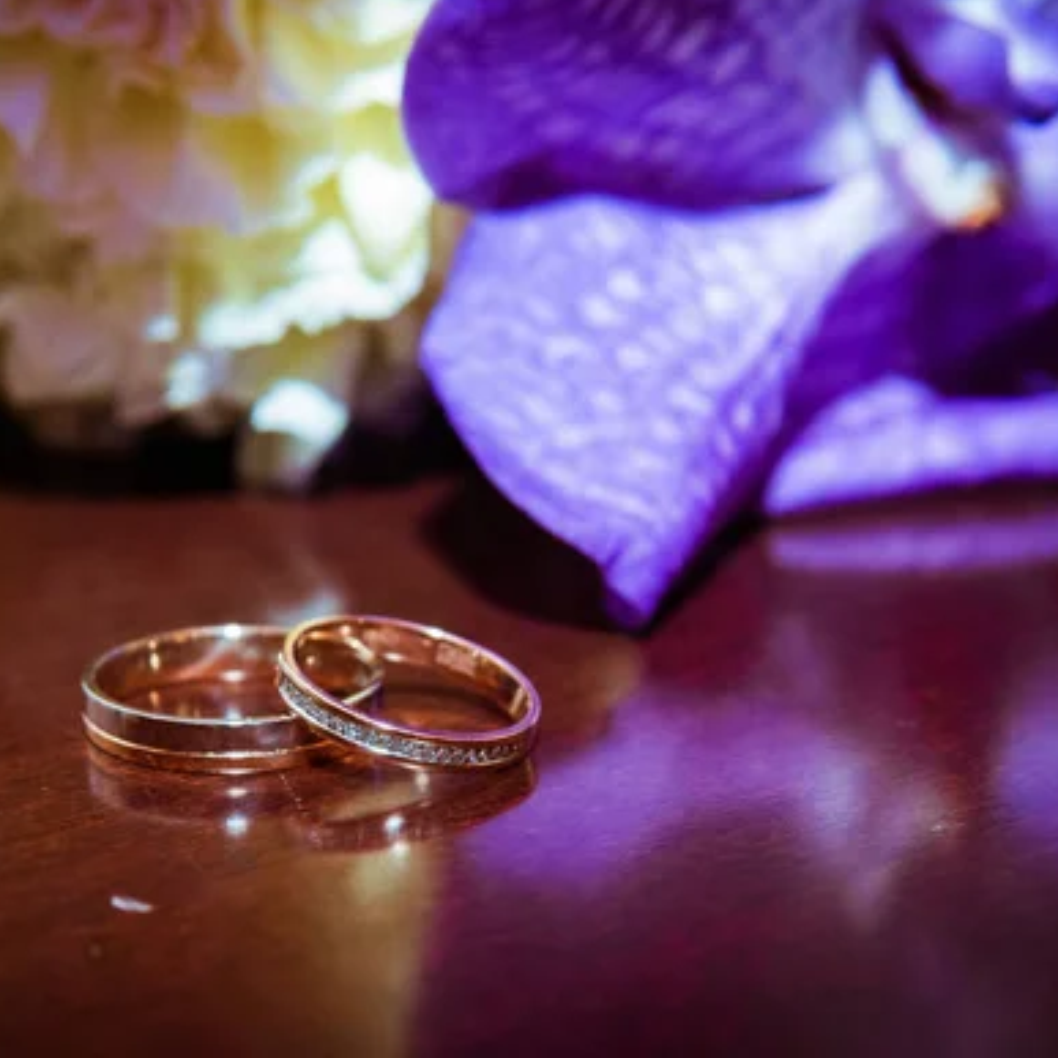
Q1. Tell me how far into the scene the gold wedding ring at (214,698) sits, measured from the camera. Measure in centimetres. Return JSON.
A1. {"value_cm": 18.6}

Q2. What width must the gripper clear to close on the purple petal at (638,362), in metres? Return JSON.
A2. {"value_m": 0.038}

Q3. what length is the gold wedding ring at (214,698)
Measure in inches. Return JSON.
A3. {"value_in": 0.8}

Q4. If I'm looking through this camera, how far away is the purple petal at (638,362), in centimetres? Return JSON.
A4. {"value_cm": 20.3}

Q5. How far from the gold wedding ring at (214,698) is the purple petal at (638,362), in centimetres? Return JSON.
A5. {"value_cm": 4.5}

